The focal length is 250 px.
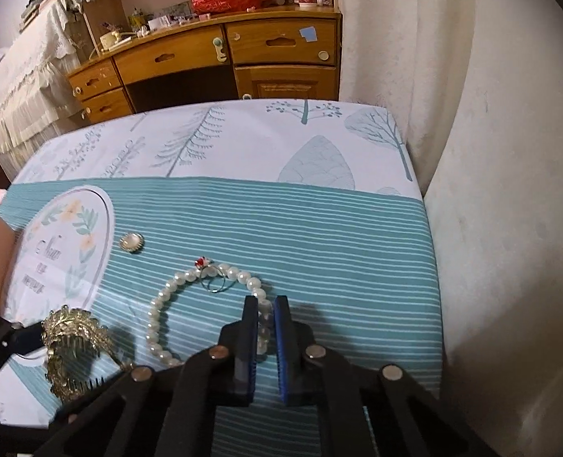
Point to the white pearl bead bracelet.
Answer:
(166, 307)

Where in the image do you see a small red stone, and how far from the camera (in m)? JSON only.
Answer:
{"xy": [201, 262], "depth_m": 0.151}

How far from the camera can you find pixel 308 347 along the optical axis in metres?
0.08

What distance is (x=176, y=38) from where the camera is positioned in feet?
1.99

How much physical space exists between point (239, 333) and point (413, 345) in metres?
0.10

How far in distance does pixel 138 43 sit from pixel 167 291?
3.142ft

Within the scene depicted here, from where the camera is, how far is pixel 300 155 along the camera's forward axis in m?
0.21

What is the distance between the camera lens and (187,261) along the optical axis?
156 millimetres

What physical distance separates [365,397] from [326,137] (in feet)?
0.70

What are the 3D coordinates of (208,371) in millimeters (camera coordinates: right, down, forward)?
(-22, 44, 65)

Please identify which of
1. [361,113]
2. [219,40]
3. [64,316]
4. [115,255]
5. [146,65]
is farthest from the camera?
[146,65]

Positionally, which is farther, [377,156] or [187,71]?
[187,71]

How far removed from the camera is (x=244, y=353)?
7.7 cm

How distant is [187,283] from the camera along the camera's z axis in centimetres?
14.6

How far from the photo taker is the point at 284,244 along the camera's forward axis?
15.9cm

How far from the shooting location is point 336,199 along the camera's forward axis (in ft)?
0.58

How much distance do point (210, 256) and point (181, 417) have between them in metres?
0.12

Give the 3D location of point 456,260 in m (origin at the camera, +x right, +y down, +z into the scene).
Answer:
(0.105, 0.018, 0.122)

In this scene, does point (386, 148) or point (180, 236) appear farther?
point (386, 148)
